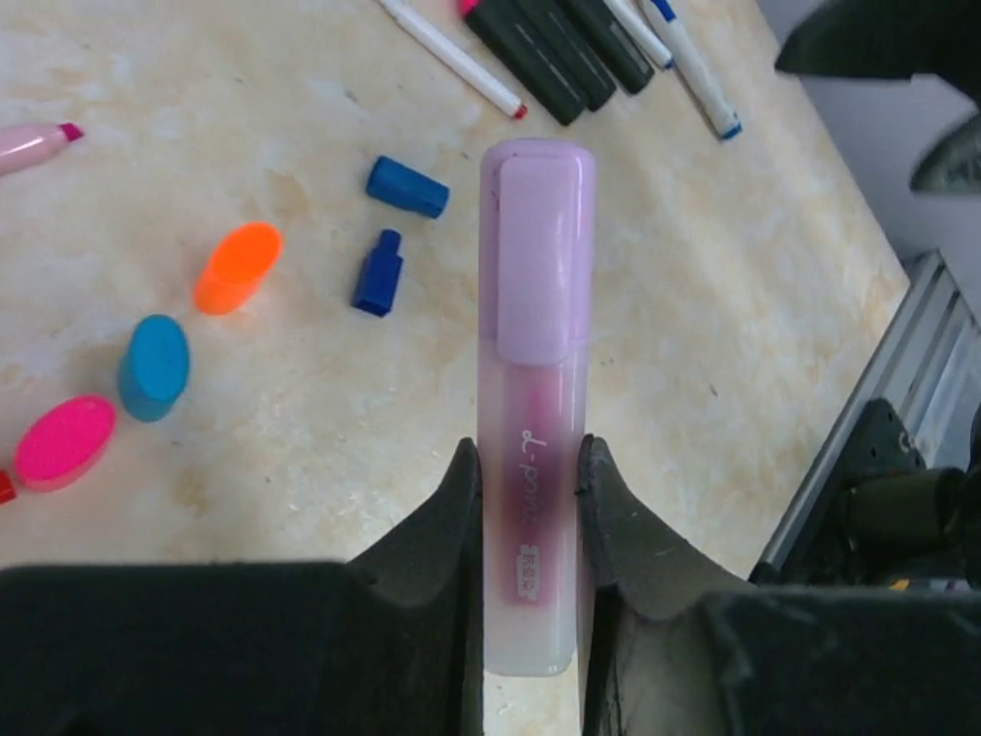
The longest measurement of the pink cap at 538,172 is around 0.045 m.
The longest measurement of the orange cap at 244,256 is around 0.037 m.
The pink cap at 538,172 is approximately 0.023 m in width.
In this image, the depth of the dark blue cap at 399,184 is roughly 0.266 m.
